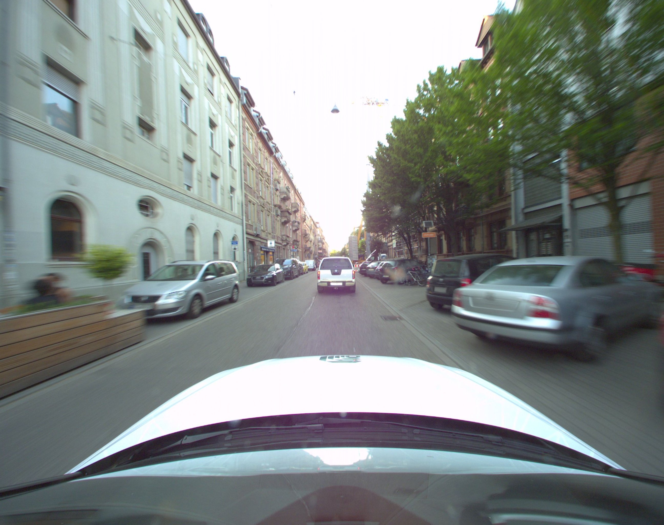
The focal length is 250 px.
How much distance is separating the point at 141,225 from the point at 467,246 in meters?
23.5

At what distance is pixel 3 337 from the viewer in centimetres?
287

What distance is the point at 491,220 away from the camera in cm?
1916

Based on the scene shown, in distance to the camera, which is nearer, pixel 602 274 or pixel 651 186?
pixel 602 274

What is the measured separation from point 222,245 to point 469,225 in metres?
20.5

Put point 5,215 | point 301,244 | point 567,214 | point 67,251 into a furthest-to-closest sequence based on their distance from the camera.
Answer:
1. point 301,244
2. point 567,214
3. point 67,251
4. point 5,215

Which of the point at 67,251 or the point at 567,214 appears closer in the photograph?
the point at 67,251

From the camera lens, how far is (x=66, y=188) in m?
7.42

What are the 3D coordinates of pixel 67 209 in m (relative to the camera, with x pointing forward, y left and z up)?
(9.24, 10.01, 1.90)

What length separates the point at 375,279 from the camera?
1945 centimetres

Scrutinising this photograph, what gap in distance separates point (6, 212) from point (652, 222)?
20.3 metres

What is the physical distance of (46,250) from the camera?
682 cm

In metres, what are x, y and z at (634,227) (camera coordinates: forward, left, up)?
(10.19, -12.21, 1.35)

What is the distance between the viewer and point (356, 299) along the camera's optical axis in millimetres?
9986

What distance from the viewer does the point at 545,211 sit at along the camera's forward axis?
1470cm

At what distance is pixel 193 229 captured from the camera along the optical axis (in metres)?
14.2

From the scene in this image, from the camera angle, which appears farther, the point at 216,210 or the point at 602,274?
the point at 216,210

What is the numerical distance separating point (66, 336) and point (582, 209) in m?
18.6

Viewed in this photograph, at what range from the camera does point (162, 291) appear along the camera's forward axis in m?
6.26

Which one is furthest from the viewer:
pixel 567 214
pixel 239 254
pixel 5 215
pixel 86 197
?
pixel 239 254

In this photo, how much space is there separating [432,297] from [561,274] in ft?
11.7

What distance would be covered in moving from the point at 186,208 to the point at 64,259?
6.35 meters

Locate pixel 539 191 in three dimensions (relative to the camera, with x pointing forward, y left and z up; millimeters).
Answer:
(15145, -12343, 4210)
